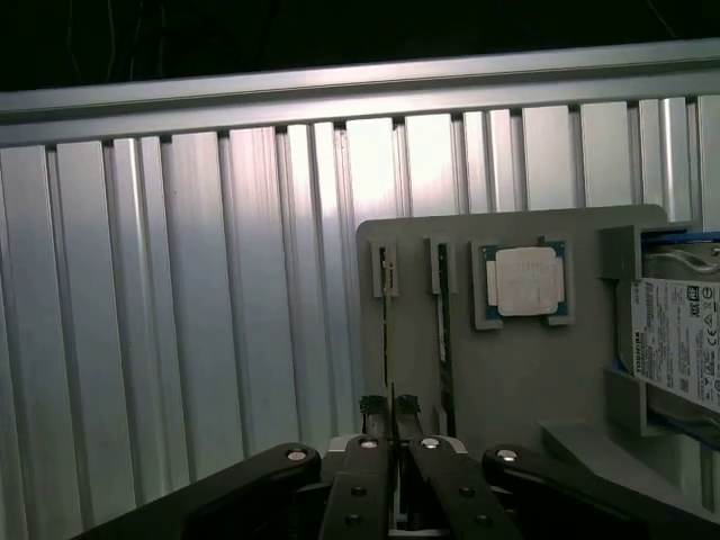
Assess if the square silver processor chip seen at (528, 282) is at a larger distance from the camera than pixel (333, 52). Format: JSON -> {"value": false}
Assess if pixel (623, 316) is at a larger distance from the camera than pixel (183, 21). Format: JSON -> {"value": false}
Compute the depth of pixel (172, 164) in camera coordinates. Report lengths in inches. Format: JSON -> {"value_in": 11.9}
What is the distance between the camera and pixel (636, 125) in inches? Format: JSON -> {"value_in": 11.7}
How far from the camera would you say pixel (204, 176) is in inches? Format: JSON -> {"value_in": 11.8}
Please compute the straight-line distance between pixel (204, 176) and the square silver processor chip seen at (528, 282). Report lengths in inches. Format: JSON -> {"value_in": 8.8}
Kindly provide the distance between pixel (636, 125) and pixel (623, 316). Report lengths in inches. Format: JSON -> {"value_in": 5.2}
